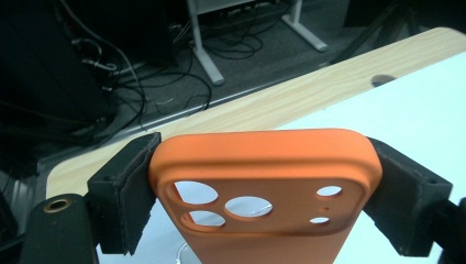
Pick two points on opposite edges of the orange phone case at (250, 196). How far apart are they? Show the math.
Physical span ≈ 6.9 cm
Edge pixels: (160, 199), (371, 194)
Apparent span = √((371 - 160)² + (199 - 194)²) = 211 px
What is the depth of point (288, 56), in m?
1.565
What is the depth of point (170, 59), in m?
1.380
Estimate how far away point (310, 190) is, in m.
0.073
